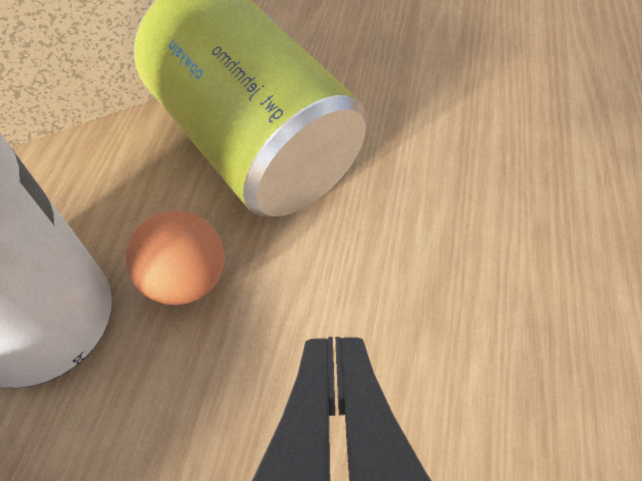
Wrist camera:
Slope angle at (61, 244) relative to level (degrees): 90
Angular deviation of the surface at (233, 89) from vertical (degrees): 57
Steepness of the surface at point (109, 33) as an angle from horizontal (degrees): 90
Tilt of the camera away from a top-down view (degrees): 30
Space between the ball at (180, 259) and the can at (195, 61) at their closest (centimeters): 2
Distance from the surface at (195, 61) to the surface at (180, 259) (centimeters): 9
